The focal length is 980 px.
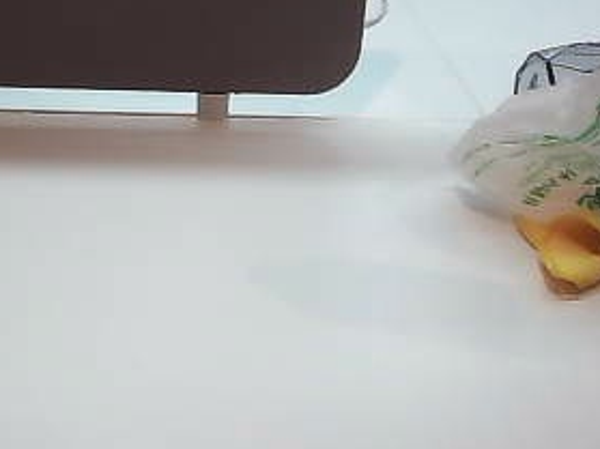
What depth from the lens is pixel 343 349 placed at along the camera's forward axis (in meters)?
0.431

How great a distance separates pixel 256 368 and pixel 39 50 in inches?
11.65

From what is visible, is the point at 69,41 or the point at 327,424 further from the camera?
the point at 69,41

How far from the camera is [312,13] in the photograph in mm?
602

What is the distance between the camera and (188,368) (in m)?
0.412

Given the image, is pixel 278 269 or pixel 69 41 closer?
pixel 278 269

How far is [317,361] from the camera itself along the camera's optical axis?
1.382 ft

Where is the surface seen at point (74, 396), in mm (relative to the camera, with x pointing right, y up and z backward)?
(-92, -70, -390)

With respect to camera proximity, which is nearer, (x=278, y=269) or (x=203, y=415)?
(x=203, y=415)

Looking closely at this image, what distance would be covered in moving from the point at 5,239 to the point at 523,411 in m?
0.281

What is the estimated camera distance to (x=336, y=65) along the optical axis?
624 mm

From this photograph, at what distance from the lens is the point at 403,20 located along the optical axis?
0.944 metres

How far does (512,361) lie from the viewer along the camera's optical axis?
1.402 ft

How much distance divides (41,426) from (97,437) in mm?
24

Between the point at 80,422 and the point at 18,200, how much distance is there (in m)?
0.223

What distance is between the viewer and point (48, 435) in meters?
0.367

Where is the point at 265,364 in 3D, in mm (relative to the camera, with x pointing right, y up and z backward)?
(-15, -60, -418)

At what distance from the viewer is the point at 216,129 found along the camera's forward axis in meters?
0.672

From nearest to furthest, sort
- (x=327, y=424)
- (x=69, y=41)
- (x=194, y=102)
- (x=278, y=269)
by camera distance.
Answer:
(x=327, y=424)
(x=278, y=269)
(x=69, y=41)
(x=194, y=102)

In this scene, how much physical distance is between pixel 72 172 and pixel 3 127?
0.102 meters

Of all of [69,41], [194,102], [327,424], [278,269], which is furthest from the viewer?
[194,102]

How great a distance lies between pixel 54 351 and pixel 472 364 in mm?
180

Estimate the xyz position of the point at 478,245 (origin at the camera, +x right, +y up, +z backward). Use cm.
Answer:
(9.2, -1.1, -52.4)
